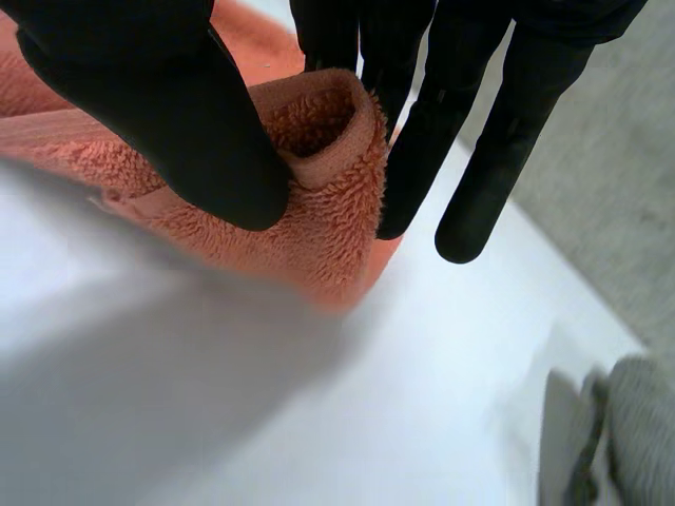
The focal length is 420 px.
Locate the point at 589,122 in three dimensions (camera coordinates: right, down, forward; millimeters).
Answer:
(316, -157, 510)

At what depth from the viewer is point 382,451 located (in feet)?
0.613

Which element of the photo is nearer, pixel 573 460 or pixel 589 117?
pixel 573 460

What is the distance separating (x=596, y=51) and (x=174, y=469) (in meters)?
0.593

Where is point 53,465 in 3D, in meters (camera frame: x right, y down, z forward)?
(-0.080, 0.061, 0.117)

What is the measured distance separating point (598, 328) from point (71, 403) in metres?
0.518

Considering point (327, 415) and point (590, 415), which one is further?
point (590, 415)

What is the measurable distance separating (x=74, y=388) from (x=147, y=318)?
1.38 inches

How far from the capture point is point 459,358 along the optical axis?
0.867ft

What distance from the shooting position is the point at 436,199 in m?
0.398

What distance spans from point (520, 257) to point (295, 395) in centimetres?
35.6

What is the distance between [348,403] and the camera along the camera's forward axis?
19.2cm

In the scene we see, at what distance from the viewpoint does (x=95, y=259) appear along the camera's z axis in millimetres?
161

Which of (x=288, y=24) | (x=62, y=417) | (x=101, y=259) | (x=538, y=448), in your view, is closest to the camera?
(x=62, y=417)

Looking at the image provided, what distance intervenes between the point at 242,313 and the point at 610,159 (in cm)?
51.9

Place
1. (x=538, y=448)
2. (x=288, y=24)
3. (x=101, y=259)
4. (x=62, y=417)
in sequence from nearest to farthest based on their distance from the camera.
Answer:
(x=62, y=417)
(x=101, y=259)
(x=538, y=448)
(x=288, y=24)

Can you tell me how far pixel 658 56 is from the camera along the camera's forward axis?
1.506 feet

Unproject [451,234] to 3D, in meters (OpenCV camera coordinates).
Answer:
(0.035, -0.004, 0.122)

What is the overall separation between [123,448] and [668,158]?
0.596 metres

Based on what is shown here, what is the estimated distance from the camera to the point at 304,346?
0.646 feet

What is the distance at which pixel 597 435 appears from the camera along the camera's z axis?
281 millimetres

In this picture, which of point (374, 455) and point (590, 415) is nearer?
point (374, 455)

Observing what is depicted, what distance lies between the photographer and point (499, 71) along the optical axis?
547 mm
